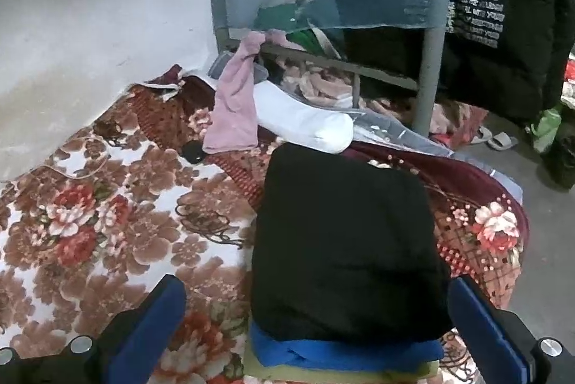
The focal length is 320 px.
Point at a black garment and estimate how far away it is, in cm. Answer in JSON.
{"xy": [347, 265], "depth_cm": 42.0}
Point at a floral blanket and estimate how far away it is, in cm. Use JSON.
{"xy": [74, 241], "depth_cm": 66.5}
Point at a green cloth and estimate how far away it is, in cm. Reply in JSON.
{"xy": [282, 373], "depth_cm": 44.3}
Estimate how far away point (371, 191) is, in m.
0.500
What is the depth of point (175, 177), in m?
0.840
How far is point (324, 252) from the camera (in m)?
0.435
